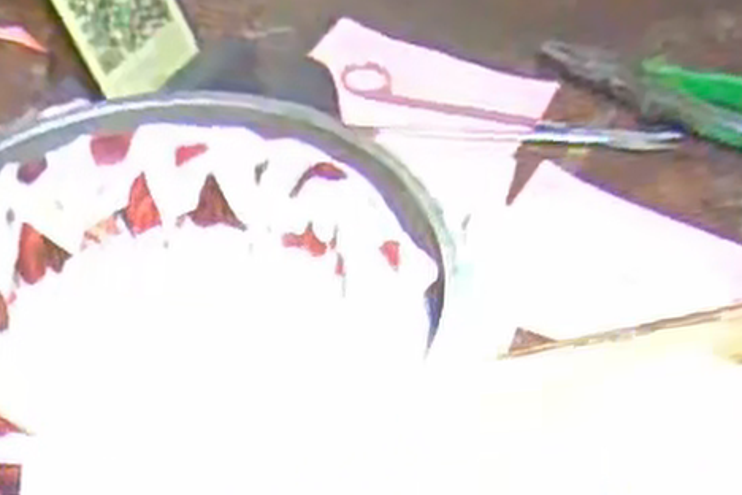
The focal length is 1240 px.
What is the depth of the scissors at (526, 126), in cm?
74.3
